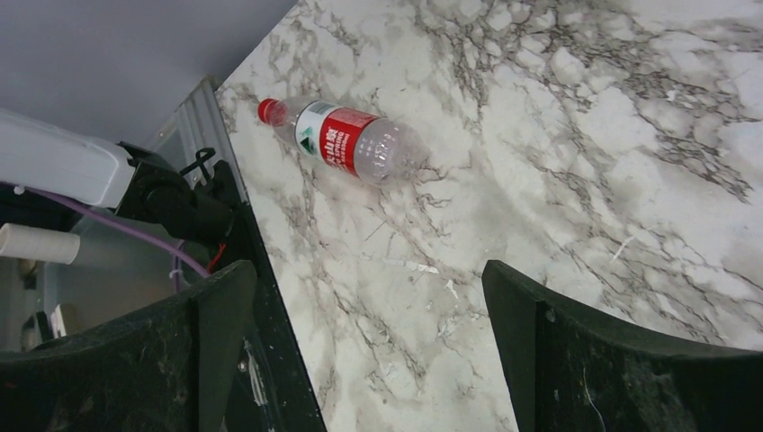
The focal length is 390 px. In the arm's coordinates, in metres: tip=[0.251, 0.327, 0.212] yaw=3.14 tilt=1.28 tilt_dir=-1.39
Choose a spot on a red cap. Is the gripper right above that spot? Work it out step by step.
Red cap: pixel (265, 112)
Going straight down, the gripper lands at: (503, 313)
Error right in the image ~ -0.237 m
Error up in the image ~ 0.246 m
Image right, in the arm's axes = (cos(yaw), sin(yaw)) = (cos(3.14), sin(3.14)) = (-1.000, 0.002)
Image up, in the arm's axes = (-sin(yaw), cos(yaw)) = (-0.002, -1.000)
Move = error right * image right + error up * image up = -0.237 * (-1.000, 0.002) + 0.246 * (-0.002, -1.000) = (0.237, -0.246) m
Goal = tip + move = (0.251, 0.327) + (0.237, -0.246) = (0.488, 0.081) m
Distance to move = sqrt(0.237**2 + (-0.246)**2) = 0.342 m
Lined up (within 0.02 m)? 0.342 >= 0.02, so no
